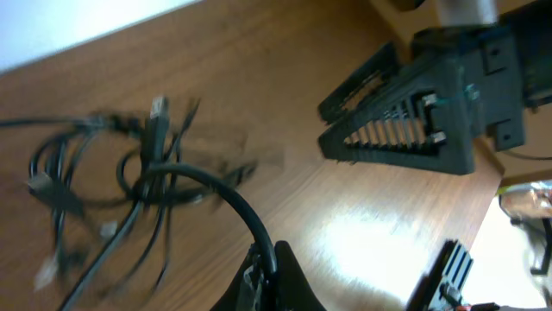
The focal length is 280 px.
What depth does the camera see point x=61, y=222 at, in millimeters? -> 364 millimeters
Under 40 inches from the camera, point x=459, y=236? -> Yes
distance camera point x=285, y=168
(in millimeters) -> 522 millimeters
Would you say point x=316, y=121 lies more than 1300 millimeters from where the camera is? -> No
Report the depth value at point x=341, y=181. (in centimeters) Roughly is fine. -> 56 centimeters
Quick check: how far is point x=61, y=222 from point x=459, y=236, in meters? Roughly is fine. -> 0.77 meters
